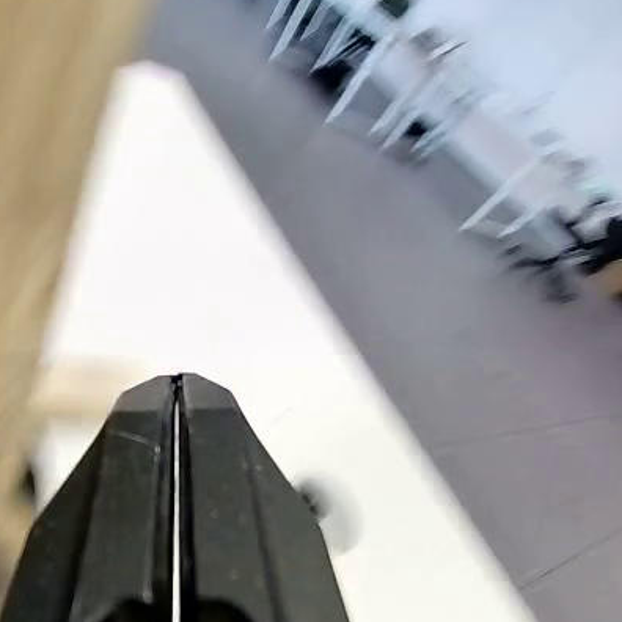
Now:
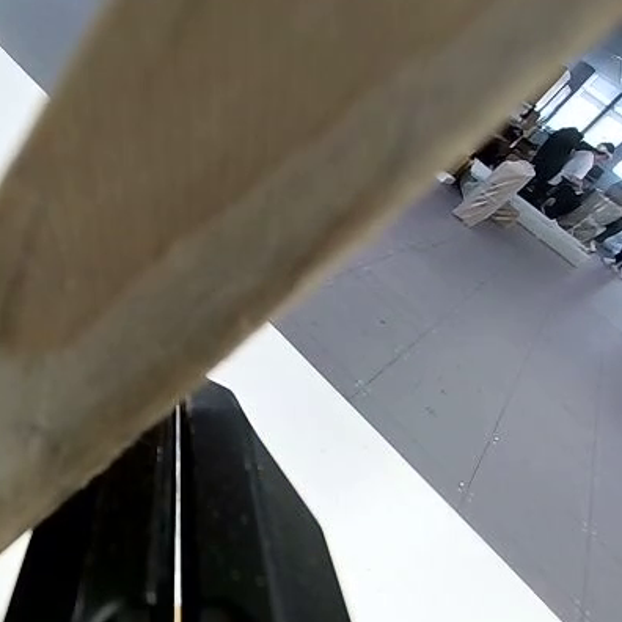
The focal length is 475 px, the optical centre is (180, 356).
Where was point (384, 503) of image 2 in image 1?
out of view
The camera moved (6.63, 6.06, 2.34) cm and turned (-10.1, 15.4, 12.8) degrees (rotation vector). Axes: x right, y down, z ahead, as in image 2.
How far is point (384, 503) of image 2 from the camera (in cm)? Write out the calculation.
Same point in image 1: out of view, so can't triangulate
Depth by eye ≈ 32.1 cm
